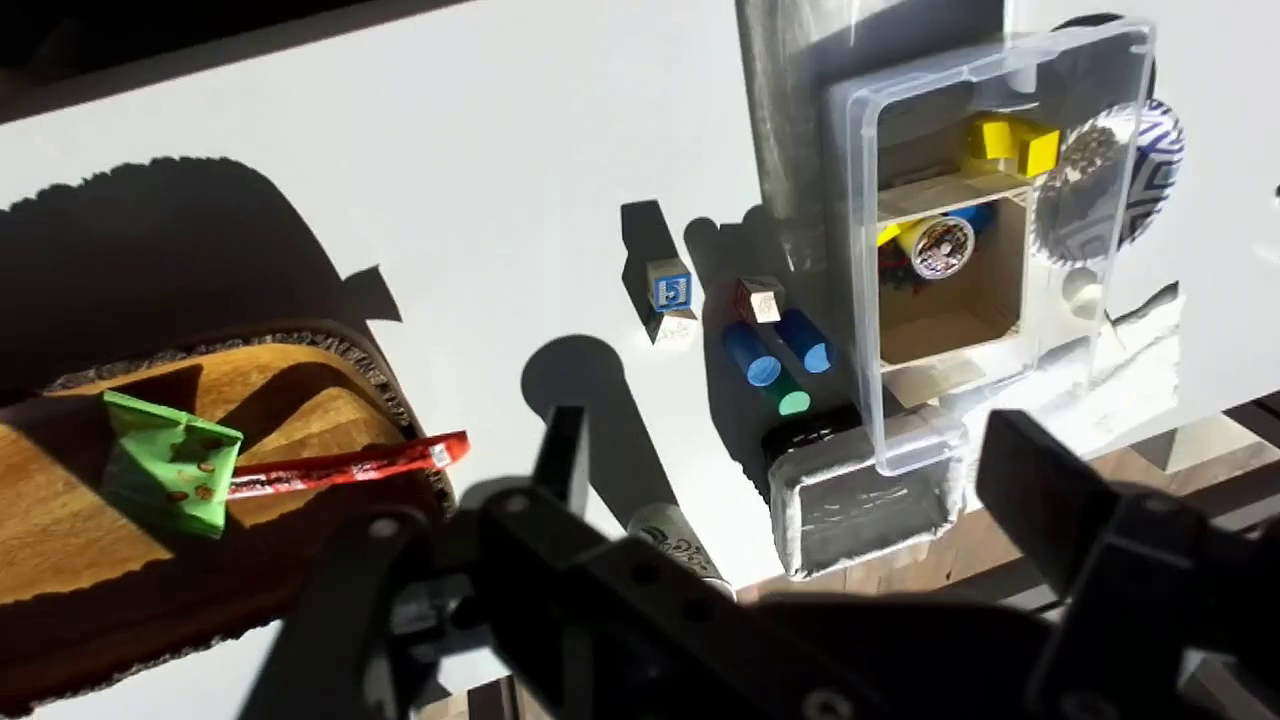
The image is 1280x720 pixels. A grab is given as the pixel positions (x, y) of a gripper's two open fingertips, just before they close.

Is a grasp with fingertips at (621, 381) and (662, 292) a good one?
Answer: No

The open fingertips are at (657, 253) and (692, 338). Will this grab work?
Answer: Yes

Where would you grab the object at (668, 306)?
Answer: [[636, 307], [699, 296]]

